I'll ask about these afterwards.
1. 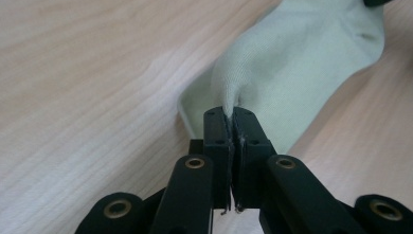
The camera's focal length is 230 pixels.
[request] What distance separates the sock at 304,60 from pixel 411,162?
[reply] 12.5 centimeters.
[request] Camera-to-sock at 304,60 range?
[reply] 16.3 centimeters.
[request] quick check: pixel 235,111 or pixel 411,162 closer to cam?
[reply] Pixel 235,111.
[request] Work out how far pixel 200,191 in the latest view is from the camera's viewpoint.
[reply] 6.0 centimeters.
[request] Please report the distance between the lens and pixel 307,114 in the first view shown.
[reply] 15.7 centimeters.
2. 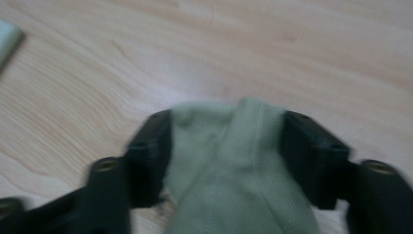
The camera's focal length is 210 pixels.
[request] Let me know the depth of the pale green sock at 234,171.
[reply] 9.3 centimeters.
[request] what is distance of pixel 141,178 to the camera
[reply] 7.0 centimeters.
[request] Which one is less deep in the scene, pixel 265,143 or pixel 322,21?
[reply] Pixel 265,143.
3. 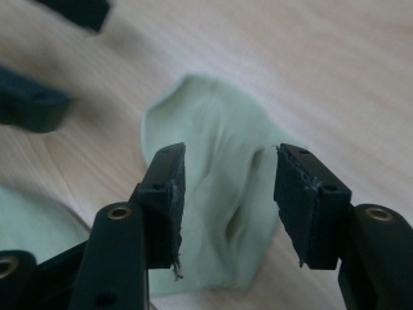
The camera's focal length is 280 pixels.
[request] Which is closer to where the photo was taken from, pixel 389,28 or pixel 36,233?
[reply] Pixel 36,233.
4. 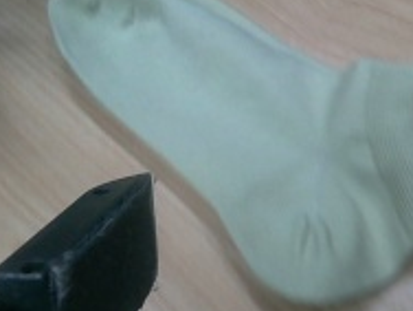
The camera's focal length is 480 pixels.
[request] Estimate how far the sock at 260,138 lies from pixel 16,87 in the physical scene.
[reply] 12.5 centimeters.
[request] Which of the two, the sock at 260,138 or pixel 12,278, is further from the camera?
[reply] The sock at 260,138.
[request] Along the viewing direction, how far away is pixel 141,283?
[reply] 9.2 centimeters.
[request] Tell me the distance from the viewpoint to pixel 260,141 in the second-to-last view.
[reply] 16.4 centimeters.
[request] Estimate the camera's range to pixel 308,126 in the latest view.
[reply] 19.0 centimeters.
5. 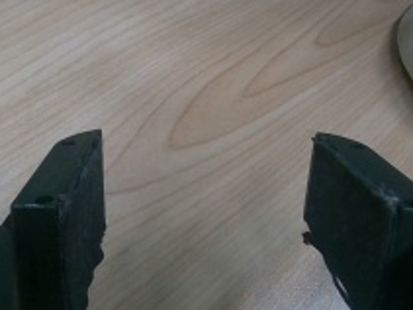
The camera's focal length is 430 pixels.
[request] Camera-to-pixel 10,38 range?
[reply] 15.1 centimeters.
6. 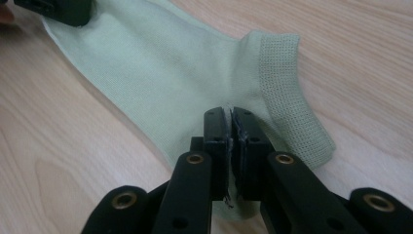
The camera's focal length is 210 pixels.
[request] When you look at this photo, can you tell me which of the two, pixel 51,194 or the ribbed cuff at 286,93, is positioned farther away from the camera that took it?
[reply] Pixel 51,194.
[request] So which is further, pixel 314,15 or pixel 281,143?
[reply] Pixel 314,15.
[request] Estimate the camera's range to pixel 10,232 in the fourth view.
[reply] 19.9 centimeters.
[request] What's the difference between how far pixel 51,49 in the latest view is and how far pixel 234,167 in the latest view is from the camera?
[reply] 7.2 centimeters.
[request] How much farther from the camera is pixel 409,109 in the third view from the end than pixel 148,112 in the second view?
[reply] 2.5 centimeters.
